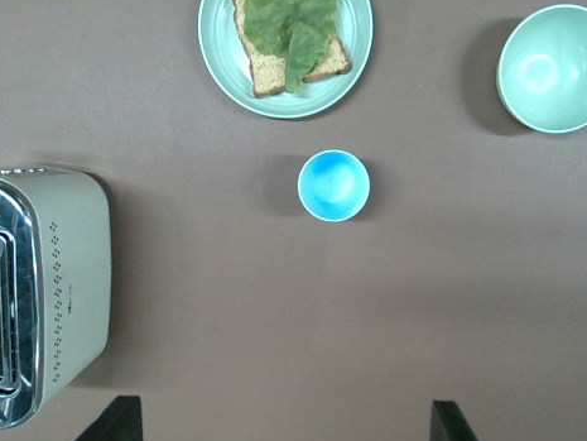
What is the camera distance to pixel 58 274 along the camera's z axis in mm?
498

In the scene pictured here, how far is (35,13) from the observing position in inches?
23.70

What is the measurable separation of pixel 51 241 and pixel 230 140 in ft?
0.769

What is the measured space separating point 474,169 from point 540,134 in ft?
0.297

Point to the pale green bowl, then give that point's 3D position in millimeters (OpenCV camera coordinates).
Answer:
(559,68), at (311, -177, 561)

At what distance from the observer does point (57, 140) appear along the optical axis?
2.040 ft

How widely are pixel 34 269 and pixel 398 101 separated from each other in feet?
1.419

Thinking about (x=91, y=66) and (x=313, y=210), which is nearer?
(x=313, y=210)

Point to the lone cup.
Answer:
(332, 186)

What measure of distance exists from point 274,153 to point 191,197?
11.9cm

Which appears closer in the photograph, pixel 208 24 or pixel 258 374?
pixel 208 24

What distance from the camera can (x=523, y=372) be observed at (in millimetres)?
628

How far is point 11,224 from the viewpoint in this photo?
457 mm

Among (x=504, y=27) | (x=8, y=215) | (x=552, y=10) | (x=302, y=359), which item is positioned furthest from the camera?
(x=302, y=359)

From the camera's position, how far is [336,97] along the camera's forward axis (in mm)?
570

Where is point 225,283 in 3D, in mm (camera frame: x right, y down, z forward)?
(-88, 82, 636)

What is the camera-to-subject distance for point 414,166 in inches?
23.66

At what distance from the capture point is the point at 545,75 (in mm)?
564

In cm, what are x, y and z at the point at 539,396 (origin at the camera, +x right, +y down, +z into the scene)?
(33.2, 23.7, 63.1)
